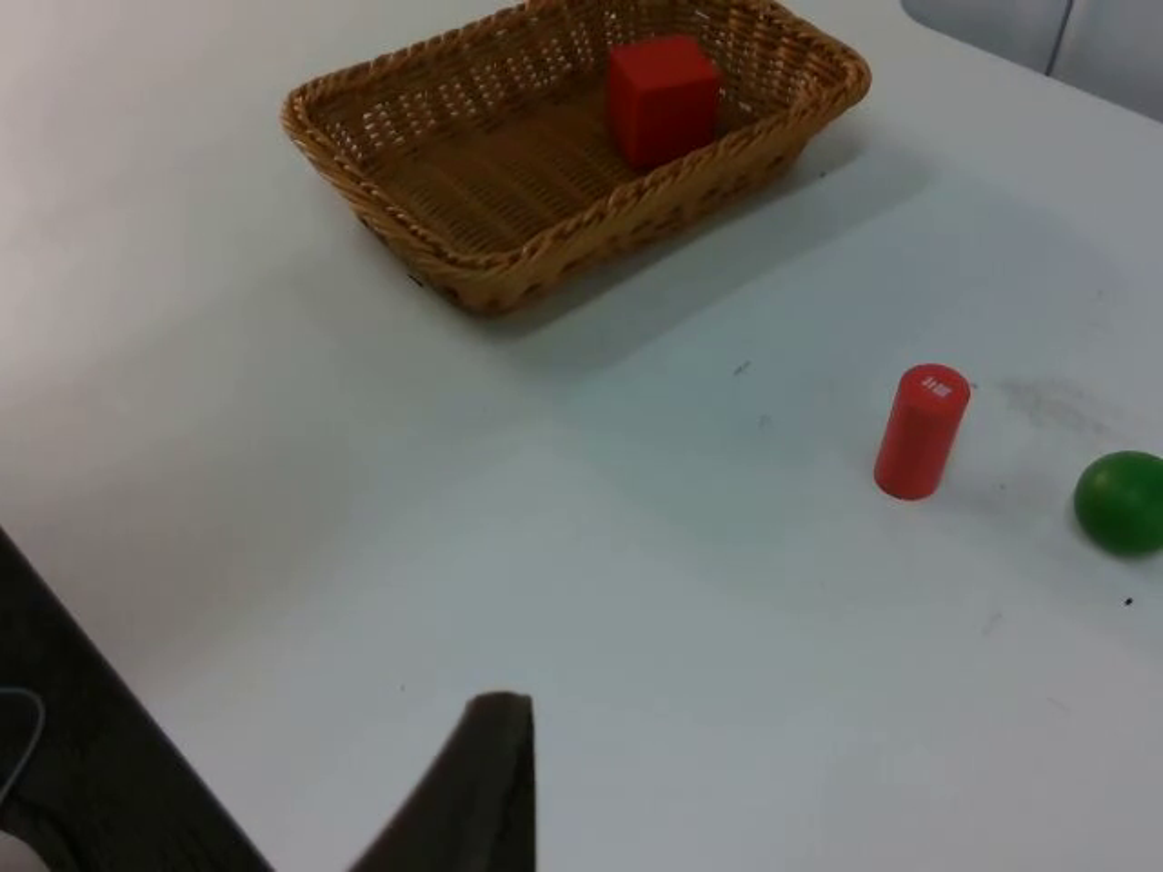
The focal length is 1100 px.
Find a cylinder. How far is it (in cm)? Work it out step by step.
Position in the image: (920, 435)
Edge pixels: (888, 421), (953, 442)
Size in the image = sqrt((953 - 888)^2 + (442 - 421)^2) = 68 px
Actual size: about 2.8 cm
Depth = focal length * actual size / size in the image = 1100 * 2.8 / 68 = 45.3 cm
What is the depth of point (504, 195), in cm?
62.8
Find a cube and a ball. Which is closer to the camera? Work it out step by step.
Cube: at (660, 97), depth: about 60.4 cm
Ball: at (1118, 502), depth: about 46.2 cm
Depths: 46.2 < 60.4
Answer: ball
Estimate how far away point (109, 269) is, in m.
0.605
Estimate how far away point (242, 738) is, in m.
0.423
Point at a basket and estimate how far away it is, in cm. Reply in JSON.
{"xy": [600, 227], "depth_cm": 54.3}
